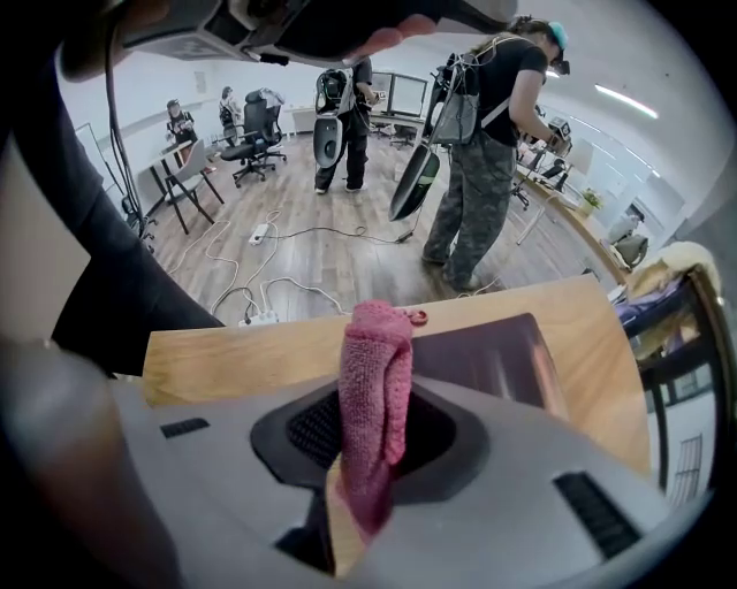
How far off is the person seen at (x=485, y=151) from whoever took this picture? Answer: About 20.6 inches
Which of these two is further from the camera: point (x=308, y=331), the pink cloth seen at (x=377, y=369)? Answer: Point (x=308, y=331)
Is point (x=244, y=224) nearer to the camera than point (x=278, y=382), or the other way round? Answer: Point (x=278, y=382)
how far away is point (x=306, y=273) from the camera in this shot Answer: About 43.5 inches
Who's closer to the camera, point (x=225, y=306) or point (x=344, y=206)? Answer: Point (x=225, y=306)
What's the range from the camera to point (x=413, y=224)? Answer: About 59.1 inches
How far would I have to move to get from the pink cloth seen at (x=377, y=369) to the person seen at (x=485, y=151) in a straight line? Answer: About 34.7 inches
